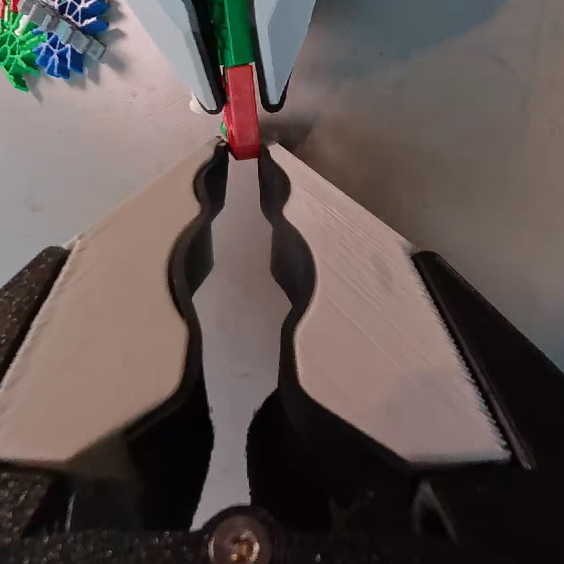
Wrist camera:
Question: Give me the range from the camera to the spot at (x=187, y=218). [cm] Round it.
Answer: roughly 10 cm

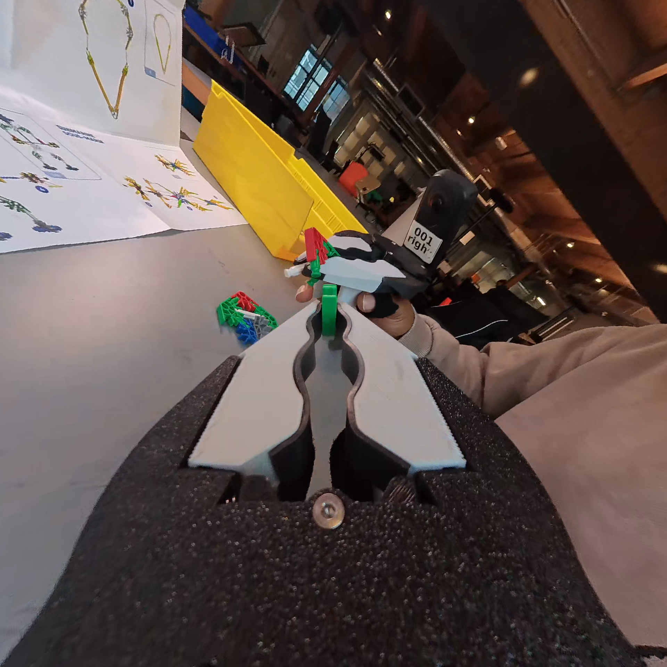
Question: Give me the range from the camera to the spot at (x=282, y=260). [cm] Round it.
Answer: roughly 43 cm

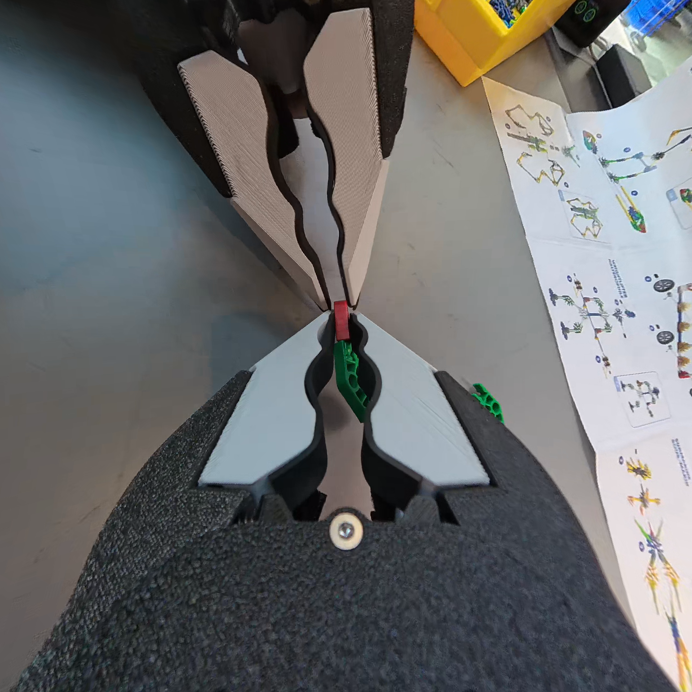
Question: Give me the range from the camera to the spot at (x=628, y=171). [cm] Round it.
Answer: roughly 34 cm

